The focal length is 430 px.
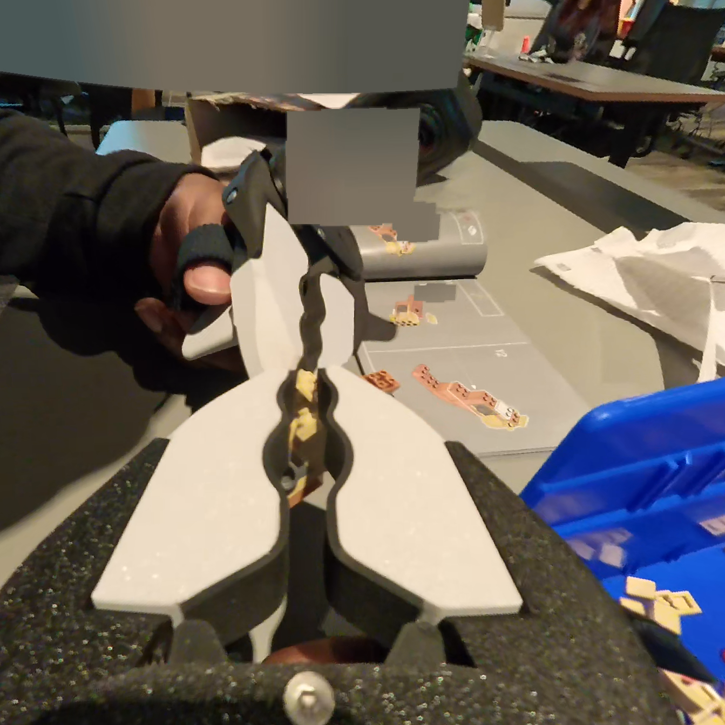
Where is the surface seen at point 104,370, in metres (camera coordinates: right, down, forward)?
(-0.163, 0.005, 0.255)

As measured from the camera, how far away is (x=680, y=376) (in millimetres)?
322

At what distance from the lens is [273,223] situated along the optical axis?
0.18 m

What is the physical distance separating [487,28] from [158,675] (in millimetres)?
4141

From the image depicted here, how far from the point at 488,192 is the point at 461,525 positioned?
588 mm

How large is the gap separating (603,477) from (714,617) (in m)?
0.11

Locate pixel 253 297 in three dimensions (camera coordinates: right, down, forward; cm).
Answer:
(-4.1, -2.3, 15.7)

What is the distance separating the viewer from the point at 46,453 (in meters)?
0.20

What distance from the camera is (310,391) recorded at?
131mm

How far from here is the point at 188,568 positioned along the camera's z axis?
0.06 meters

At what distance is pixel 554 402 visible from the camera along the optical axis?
27.8 centimetres

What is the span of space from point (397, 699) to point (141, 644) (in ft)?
0.11

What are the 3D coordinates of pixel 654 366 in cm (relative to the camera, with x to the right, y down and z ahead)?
(19.5, 0.5, 32.7)

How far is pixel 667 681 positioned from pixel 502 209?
1.615ft

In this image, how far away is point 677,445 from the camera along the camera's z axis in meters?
0.14

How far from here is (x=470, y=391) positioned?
276mm

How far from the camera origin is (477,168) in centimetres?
68.0
